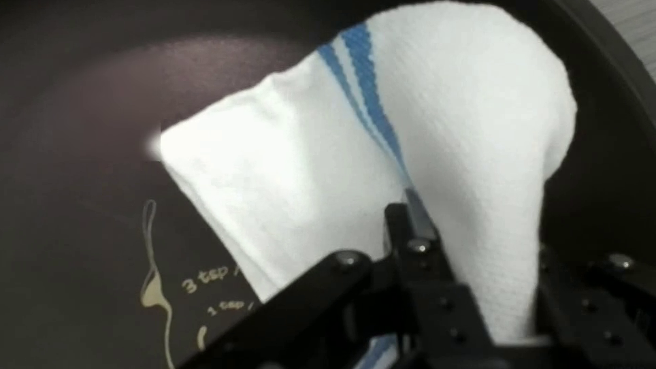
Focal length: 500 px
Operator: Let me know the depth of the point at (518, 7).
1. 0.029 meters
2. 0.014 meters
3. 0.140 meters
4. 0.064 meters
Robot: 3
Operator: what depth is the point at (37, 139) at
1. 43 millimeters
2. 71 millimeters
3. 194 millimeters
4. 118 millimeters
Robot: 3
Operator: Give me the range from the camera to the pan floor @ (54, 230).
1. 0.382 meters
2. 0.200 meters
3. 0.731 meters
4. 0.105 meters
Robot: 2
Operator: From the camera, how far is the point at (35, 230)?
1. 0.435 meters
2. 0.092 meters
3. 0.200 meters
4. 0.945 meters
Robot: 3
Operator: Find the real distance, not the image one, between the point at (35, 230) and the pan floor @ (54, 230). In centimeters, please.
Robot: 0.7 centimeters
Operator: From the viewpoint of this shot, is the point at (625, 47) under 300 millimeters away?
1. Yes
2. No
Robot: 1
